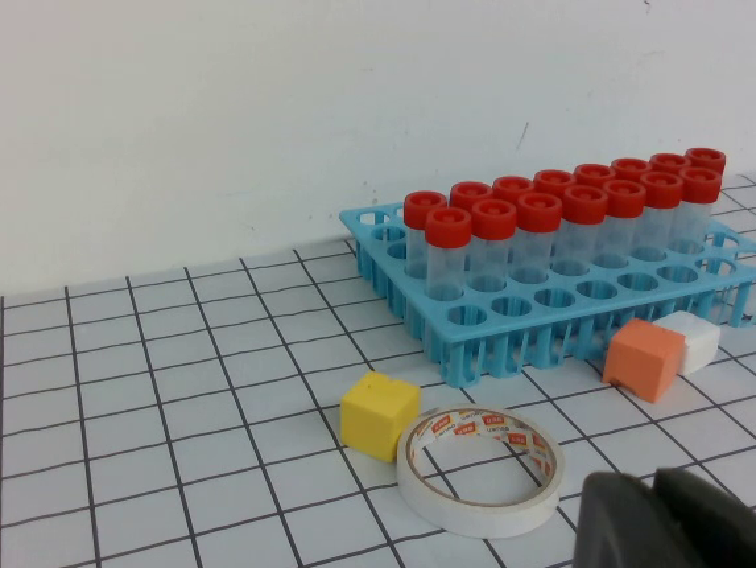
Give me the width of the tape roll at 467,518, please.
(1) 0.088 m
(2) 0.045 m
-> (1)
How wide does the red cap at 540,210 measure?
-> 0.027 m
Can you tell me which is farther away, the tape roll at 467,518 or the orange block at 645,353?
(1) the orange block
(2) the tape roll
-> (1)
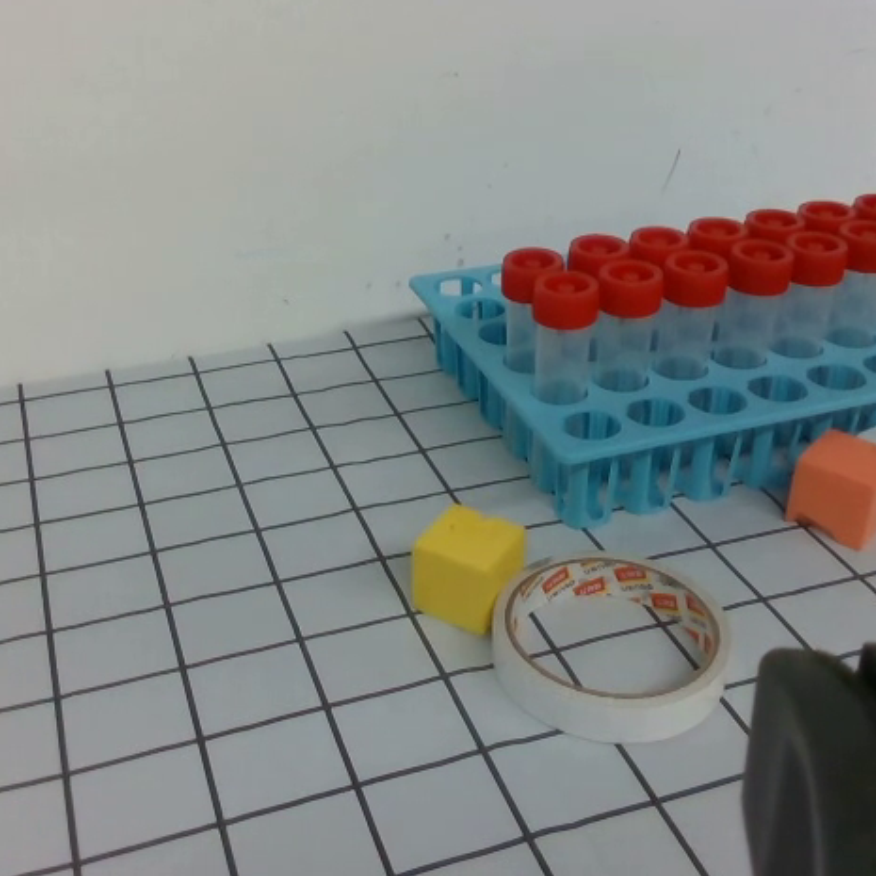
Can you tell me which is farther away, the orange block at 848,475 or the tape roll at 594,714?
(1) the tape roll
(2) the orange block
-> (2)
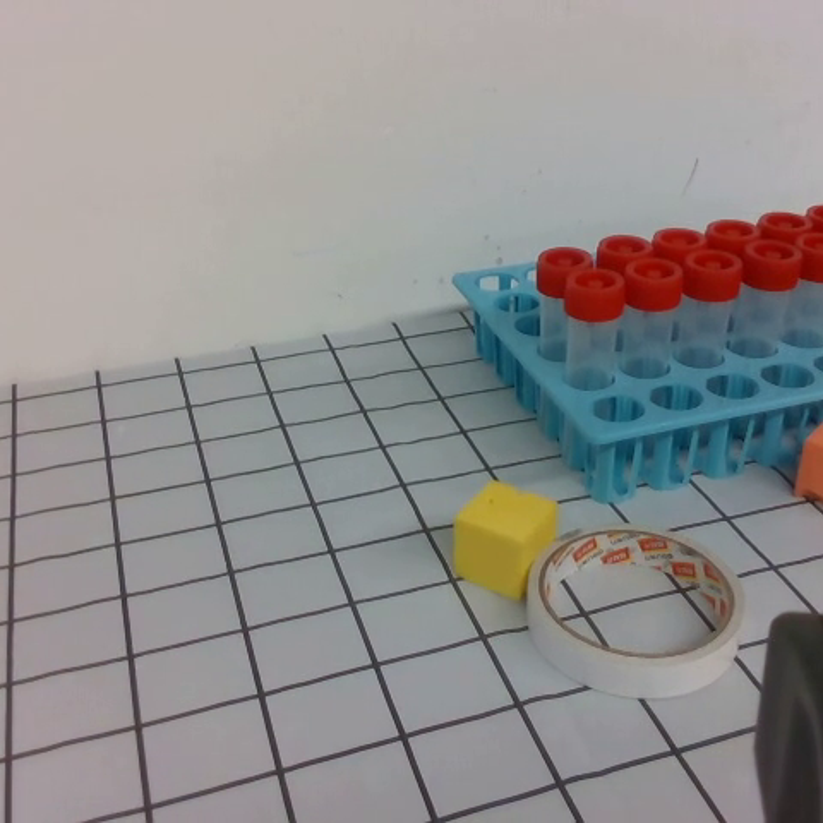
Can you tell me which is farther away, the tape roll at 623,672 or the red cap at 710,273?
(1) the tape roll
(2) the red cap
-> (2)
